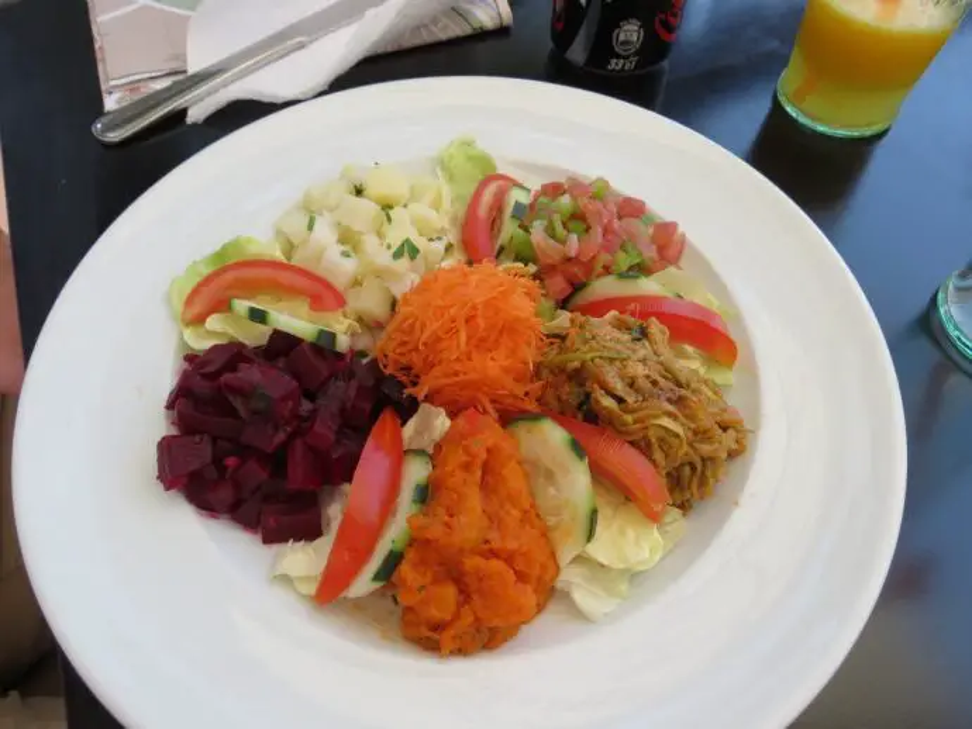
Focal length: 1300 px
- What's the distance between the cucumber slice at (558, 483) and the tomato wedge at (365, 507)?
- 0.068 m
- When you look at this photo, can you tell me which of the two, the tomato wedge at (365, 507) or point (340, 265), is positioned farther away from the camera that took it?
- point (340, 265)
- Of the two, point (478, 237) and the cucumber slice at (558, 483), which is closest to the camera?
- the cucumber slice at (558, 483)
